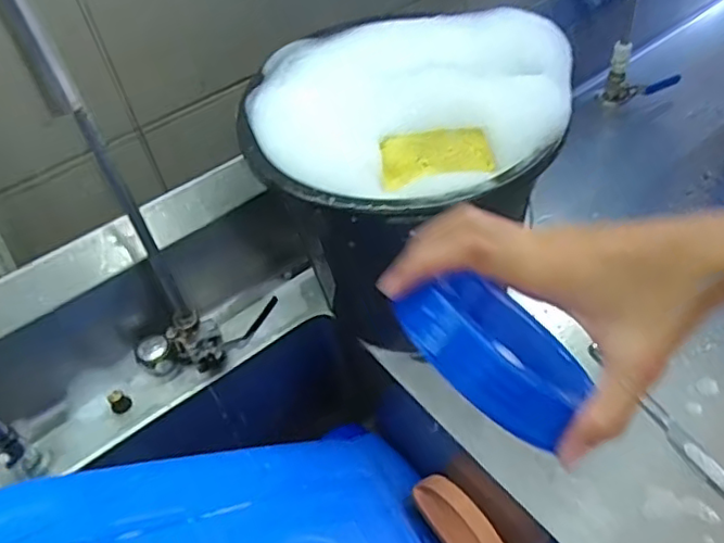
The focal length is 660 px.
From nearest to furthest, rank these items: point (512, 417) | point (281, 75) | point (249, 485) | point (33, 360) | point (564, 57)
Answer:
point (512, 417), point (249, 485), point (564, 57), point (281, 75), point (33, 360)

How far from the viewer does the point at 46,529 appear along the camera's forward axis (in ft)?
1.353

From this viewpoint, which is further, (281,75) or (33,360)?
(33,360)

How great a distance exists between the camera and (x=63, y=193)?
0.907 metres

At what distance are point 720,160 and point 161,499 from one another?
83.7cm

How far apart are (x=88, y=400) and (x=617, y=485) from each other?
0.569 meters

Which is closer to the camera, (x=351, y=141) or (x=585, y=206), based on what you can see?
(x=351, y=141)

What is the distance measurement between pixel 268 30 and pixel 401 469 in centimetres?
61.6

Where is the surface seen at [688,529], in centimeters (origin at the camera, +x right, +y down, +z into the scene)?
(31.0, 24.5, 61.0)

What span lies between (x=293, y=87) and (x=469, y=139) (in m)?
0.185

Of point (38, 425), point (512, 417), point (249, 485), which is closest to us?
point (512, 417)

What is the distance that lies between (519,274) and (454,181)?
255 millimetres

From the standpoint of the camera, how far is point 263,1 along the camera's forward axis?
0.910 metres

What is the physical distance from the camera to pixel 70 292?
27.22 inches

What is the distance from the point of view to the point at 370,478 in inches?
25.71

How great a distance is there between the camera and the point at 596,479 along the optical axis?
64.4 centimetres

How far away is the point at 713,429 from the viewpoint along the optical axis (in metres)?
0.664

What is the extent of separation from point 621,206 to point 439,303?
0.670 metres

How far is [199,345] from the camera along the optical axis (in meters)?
0.751

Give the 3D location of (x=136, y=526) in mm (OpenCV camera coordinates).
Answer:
(-146, 166, 443)

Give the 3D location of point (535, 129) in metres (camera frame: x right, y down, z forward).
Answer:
(0.150, -0.122, 0.563)

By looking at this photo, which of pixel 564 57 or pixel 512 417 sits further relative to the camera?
pixel 564 57

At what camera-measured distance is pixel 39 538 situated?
1.333ft
